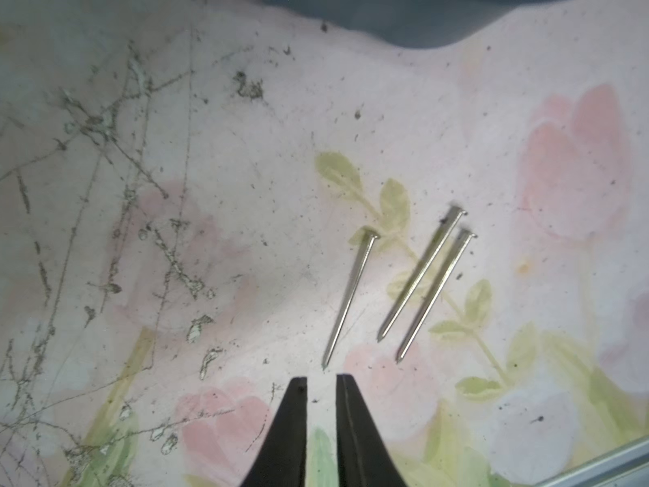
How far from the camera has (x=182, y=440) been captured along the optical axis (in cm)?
15.8

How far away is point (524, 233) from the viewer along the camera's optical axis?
0.134 m

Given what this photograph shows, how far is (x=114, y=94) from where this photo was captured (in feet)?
0.372

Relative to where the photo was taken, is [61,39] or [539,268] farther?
[539,268]

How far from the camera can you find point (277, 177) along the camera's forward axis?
12.4 cm

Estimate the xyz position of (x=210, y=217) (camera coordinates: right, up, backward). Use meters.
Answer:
(-0.053, 0.011, -0.127)

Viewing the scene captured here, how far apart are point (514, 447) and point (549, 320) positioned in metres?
0.080

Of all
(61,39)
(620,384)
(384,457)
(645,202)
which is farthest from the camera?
(620,384)

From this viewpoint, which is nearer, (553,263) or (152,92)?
(152,92)

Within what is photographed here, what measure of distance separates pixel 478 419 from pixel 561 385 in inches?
1.98

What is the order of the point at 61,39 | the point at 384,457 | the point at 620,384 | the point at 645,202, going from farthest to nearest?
the point at 620,384 → the point at 645,202 → the point at 61,39 → the point at 384,457

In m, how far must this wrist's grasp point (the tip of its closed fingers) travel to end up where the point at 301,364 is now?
0.055

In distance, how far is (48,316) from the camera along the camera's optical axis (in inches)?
5.37

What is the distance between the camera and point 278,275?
0.135 metres

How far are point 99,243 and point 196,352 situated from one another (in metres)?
0.068

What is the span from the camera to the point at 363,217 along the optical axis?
13.0 cm

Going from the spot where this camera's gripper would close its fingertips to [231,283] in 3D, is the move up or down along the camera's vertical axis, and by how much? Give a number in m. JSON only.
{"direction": "up", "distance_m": 0.030}

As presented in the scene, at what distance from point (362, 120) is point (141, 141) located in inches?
3.81

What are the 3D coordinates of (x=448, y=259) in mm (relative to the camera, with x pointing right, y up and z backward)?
(62, -7, -136)

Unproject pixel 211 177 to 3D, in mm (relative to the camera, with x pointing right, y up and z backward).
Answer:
(-51, 28, -123)

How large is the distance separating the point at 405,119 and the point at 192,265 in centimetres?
11.8

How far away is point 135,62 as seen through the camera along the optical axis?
11.1 cm

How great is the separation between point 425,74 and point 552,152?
69 millimetres

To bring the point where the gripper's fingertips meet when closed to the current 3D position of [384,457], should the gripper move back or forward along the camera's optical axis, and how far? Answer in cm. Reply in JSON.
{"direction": "back", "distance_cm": 3.3}

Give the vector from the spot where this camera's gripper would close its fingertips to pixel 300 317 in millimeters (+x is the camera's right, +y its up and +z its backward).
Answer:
(-12, 13, -45)

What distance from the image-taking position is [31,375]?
144mm

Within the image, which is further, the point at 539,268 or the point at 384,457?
the point at 539,268
